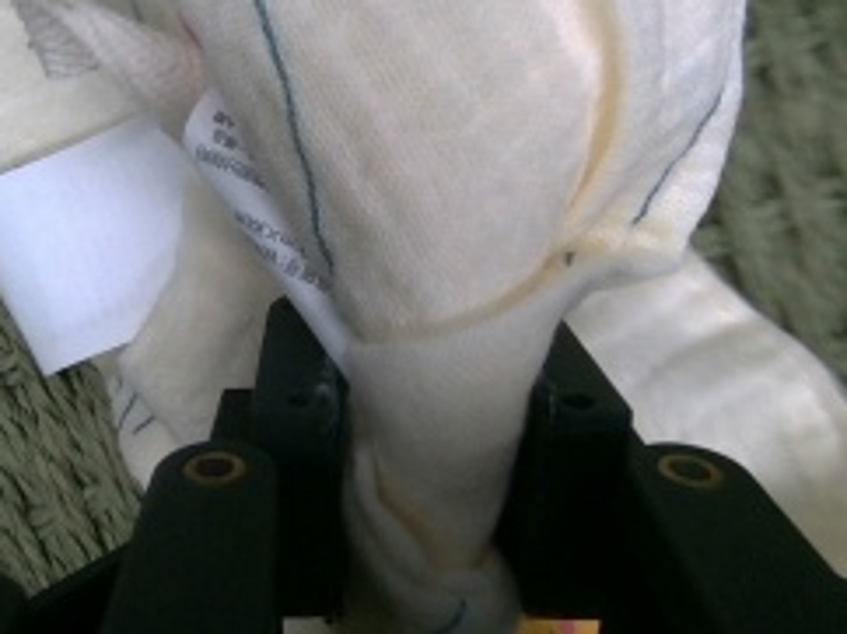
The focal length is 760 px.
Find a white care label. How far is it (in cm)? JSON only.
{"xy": [82, 239], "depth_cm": 9.8}
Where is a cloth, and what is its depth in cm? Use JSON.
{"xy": [435, 232], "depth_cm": 7.2}
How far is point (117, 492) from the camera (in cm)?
13.6
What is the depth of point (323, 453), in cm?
7.4
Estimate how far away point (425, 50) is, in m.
0.07
